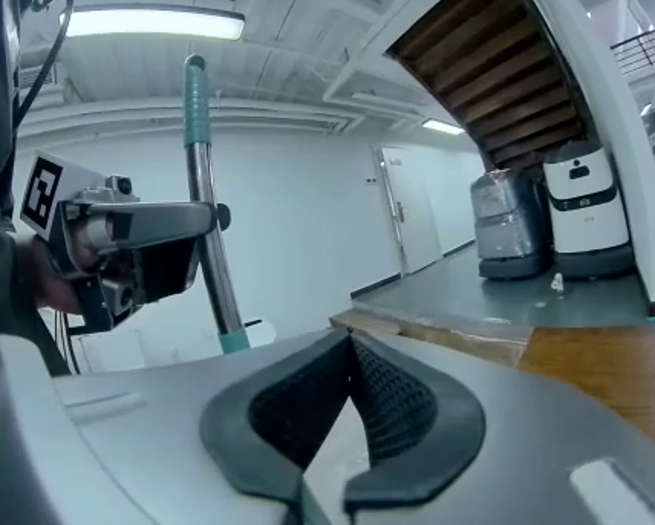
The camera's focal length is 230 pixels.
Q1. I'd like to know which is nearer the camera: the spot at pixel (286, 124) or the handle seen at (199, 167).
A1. The handle seen at (199, 167)

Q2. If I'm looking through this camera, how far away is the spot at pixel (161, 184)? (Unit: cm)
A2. 195.6 centimeters

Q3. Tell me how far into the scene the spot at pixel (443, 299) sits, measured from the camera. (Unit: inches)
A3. 82.8 inches

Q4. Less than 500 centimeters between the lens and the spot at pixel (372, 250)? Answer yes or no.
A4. Yes

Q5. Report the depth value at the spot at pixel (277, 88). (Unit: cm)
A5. 209.9 centimeters

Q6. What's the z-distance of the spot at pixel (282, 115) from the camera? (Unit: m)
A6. 2.123 meters

